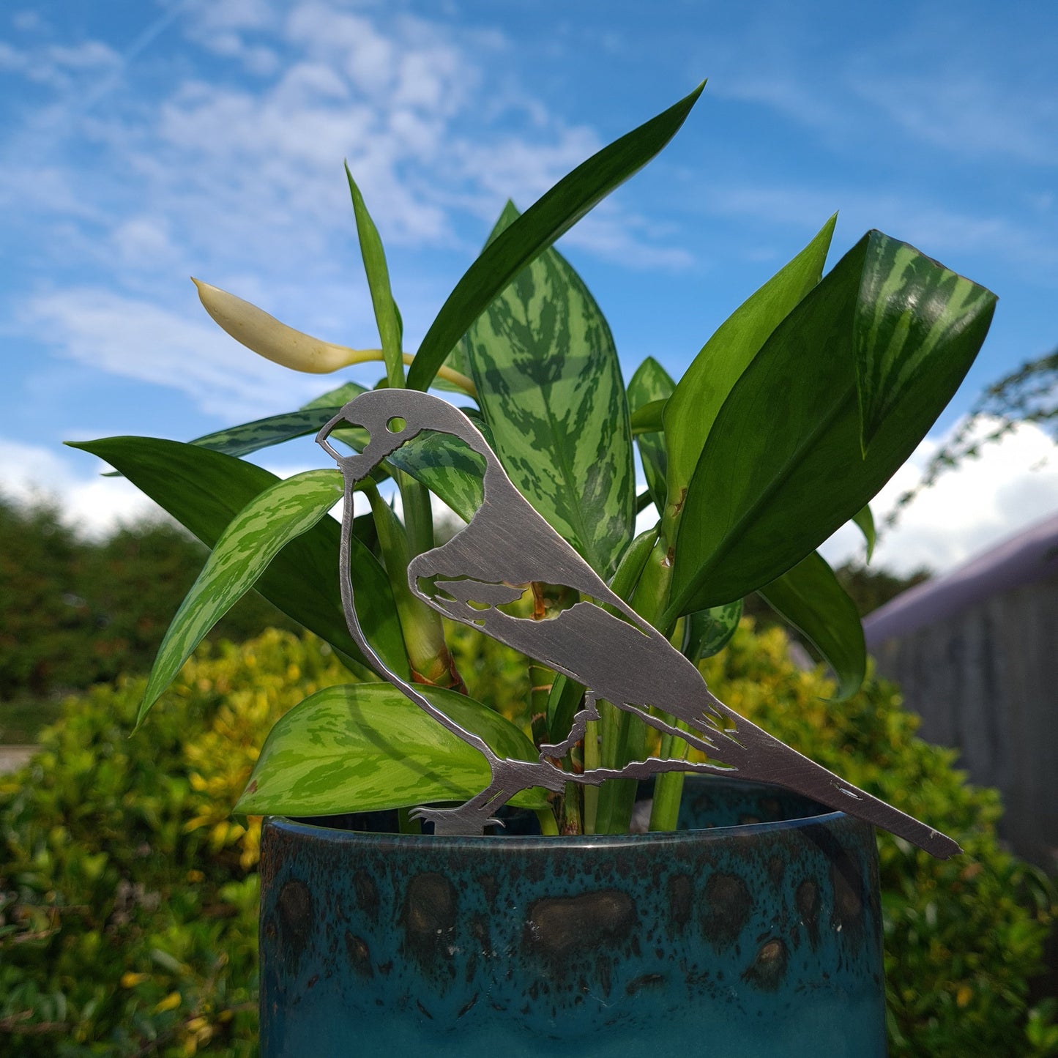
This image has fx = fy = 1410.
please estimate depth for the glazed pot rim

30.0 cm.

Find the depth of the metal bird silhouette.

31.3 cm.

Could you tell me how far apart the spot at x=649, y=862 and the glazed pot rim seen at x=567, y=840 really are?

1.8 cm.

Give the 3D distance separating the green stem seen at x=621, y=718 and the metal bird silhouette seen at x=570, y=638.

5.3 cm.

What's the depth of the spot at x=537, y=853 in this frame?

29.8 cm.

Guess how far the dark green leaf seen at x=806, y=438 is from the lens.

30.6 cm.

